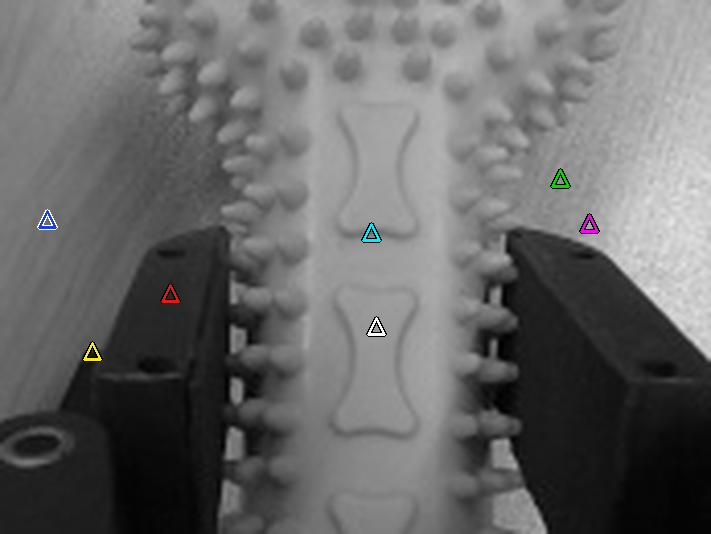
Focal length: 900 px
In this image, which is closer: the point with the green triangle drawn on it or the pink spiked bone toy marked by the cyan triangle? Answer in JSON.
{"result": "pink spiked bone toy marked by the cyan triangle"}

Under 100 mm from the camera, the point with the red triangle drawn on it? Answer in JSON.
{"result": true}

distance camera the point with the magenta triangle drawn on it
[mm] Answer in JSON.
{"result_mm": 139}

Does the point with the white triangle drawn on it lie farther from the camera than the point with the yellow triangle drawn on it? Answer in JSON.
{"result": false}

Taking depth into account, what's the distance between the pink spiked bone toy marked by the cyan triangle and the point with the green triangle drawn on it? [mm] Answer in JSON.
{"result_mm": 63}

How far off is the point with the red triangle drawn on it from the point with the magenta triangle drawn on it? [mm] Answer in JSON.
{"result_mm": 78}

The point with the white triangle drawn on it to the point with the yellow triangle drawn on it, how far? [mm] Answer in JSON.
{"result_mm": 59}

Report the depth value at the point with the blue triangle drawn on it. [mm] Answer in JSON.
{"result_mm": 132}

